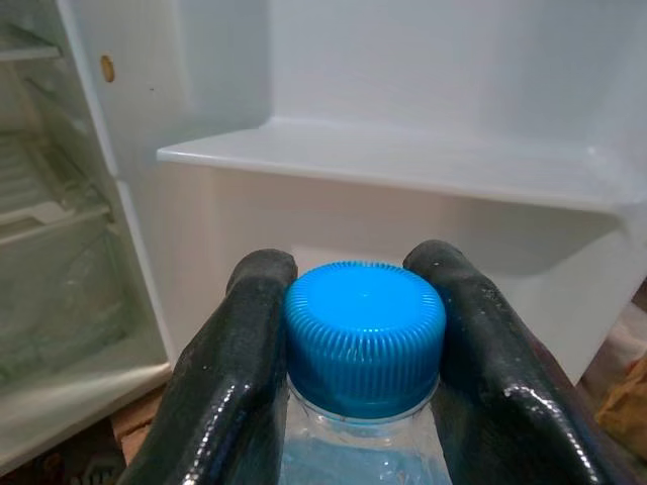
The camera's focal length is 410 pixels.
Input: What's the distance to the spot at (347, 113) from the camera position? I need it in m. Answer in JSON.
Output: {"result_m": 0.292}
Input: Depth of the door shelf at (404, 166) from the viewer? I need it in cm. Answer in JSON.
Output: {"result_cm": 25.4}
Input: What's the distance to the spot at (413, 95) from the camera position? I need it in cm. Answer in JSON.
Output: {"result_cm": 27.6}
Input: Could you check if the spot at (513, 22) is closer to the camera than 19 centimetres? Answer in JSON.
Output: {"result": false}
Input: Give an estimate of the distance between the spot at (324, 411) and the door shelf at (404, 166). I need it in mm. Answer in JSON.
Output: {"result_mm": 204}
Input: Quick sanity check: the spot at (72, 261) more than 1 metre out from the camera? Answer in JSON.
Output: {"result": false}
